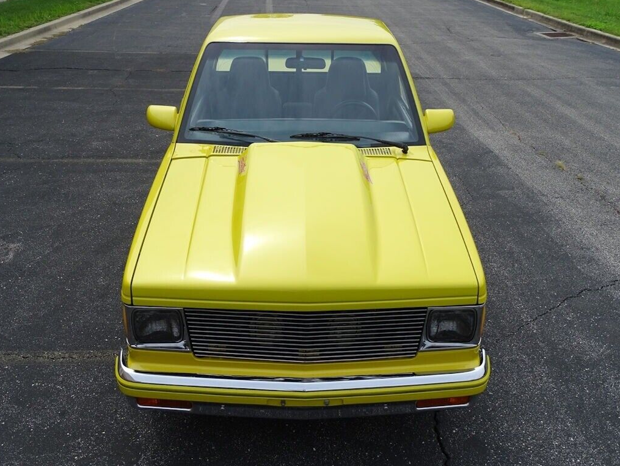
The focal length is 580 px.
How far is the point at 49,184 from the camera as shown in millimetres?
6022

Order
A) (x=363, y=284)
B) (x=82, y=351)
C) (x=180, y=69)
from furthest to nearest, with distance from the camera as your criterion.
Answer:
(x=180, y=69)
(x=82, y=351)
(x=363, y=284)

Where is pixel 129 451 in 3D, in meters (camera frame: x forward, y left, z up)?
(2.98, 0.93, -1.12)

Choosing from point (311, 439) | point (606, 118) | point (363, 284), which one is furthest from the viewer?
point (606, 118)

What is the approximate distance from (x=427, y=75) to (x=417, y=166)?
791cm

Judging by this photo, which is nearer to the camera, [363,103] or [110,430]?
[110,430]

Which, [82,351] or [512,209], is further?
[512,209]

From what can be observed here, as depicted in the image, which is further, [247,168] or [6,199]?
[6,199]

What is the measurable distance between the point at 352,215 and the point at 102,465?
5.79ft

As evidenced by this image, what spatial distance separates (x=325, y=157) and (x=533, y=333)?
1.96 meters

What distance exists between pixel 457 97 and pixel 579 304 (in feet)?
19.3

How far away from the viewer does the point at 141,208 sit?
5514 millimetres

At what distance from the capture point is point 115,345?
3.72 meters

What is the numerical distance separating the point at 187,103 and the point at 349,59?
3.78 feet

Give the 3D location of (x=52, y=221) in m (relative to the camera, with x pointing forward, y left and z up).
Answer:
(5.29, 2.37, 0.11)

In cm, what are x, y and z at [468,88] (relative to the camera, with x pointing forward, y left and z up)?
(1000, -277, 251)

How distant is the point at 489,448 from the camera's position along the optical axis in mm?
3055

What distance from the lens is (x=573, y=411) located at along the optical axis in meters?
3.31

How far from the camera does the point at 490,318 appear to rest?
409cm

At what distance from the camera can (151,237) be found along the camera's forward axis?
2840 millimetres

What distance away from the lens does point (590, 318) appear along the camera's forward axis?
4.15m

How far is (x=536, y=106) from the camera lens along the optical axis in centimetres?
912

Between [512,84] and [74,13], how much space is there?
11.6 metres
